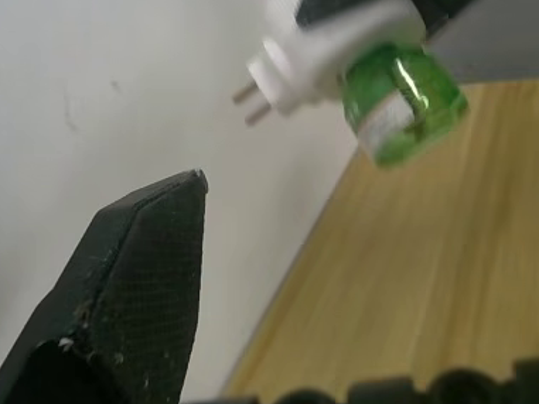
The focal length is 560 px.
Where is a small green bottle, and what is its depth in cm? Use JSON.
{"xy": [402, 99], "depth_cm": 19.5}
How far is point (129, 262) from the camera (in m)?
0.07
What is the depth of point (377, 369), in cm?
29.6
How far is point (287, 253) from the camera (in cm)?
38.9
